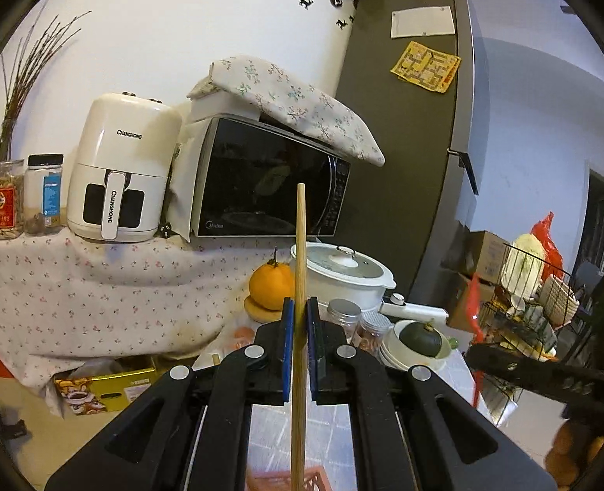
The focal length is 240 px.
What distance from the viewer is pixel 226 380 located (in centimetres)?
6.3

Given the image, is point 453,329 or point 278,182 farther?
point 453,329

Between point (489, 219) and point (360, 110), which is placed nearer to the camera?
point (360, 110)

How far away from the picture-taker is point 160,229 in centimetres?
48.0

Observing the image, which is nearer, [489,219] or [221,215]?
[221,215]

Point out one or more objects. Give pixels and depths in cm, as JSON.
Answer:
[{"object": "wooden chopstick", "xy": [301, 240], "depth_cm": 14.8}]

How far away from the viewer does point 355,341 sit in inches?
16.64

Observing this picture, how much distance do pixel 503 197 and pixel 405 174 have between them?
1250 mm

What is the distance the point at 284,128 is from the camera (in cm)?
50.7

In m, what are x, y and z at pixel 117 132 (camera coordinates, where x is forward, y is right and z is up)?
(0.305, -0.339, 0.207)

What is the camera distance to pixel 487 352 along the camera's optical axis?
0.115 metres

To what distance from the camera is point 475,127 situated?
25.03 inches

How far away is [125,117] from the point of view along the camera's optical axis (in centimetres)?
30.5

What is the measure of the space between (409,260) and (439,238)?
0.429 feet

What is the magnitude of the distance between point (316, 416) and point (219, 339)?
235 mm

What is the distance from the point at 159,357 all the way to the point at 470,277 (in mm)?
1644

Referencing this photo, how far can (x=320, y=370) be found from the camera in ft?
0.236

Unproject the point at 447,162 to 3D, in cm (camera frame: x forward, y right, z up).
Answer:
(64.6, 47.5, 27.0)
